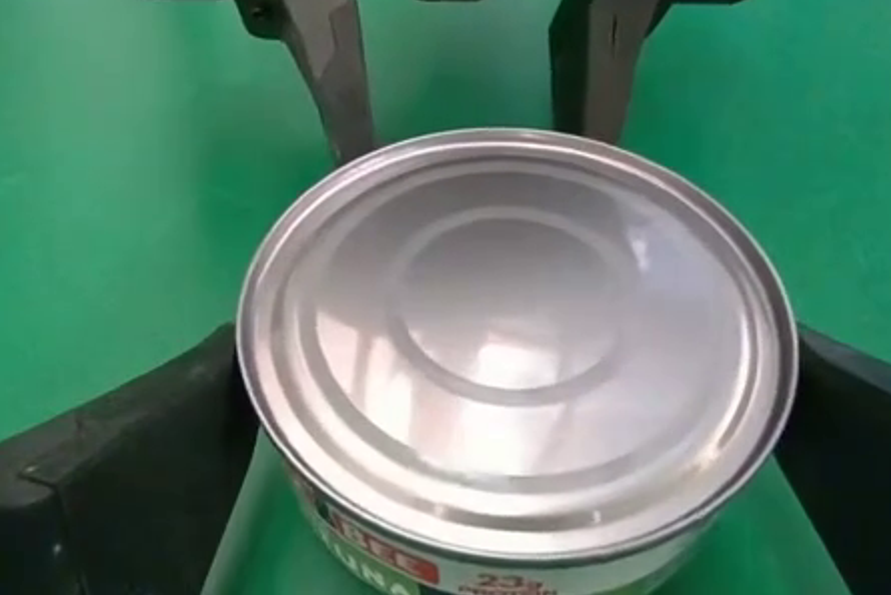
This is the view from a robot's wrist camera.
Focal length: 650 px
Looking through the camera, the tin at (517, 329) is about 9.1 centimeters away.
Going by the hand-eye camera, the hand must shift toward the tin up.
